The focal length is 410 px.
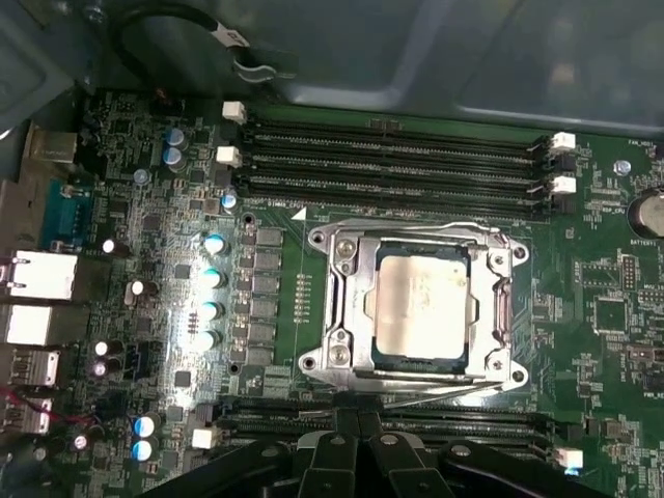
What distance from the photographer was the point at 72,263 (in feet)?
0.504

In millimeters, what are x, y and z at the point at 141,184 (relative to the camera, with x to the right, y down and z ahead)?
(-88, -32, 189)

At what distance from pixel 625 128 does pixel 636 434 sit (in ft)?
0.479

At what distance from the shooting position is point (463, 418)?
0.182 metres

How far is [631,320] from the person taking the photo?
0.194 meters

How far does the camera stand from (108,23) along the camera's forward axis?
0.475 ft

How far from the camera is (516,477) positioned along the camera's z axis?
3.78 inches

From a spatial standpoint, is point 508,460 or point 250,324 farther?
point 250,324

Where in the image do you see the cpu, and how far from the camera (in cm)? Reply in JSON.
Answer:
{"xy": [420, 306], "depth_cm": 18.1}

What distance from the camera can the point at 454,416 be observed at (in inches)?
7.15

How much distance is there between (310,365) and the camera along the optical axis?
0.183 metres

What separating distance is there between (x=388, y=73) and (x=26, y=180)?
0.154 m

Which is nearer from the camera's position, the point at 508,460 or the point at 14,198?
the point at 508,460

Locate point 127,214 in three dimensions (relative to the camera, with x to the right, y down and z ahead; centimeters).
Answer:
(-9.4, -1.8, 18.7)

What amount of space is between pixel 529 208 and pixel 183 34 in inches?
6.58

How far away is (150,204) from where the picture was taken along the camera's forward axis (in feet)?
0.618

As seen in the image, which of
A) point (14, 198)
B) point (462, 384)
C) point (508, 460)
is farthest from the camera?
point (462, 384)

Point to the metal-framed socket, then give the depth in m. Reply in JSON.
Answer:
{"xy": [337, 311], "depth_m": 0.182}

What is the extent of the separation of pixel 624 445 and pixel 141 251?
238 millimetres
